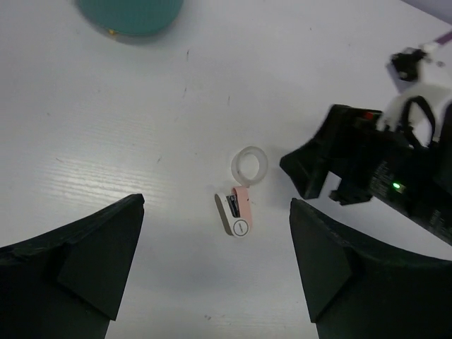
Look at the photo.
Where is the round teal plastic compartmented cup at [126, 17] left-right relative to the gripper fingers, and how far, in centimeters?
11.0 centimeters to the left
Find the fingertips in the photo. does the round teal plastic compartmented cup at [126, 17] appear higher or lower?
higher
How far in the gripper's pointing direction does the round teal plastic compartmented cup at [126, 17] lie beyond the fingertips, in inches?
~9.9 inches
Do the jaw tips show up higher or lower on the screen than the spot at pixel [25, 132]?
lower
